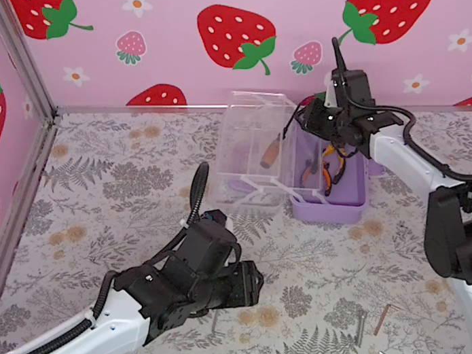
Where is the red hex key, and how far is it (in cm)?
(378, 327), 89.4 cm
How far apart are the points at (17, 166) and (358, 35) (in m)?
0.850
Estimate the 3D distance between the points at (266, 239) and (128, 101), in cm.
52.8
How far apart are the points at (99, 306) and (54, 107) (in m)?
0.855
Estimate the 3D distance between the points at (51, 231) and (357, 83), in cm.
68.1
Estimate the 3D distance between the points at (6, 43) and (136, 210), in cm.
46.1
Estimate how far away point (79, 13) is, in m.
1.075
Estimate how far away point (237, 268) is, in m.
0.734
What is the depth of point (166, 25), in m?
1.102
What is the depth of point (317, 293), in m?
0.937
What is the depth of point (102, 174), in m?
1.120
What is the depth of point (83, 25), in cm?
110.0
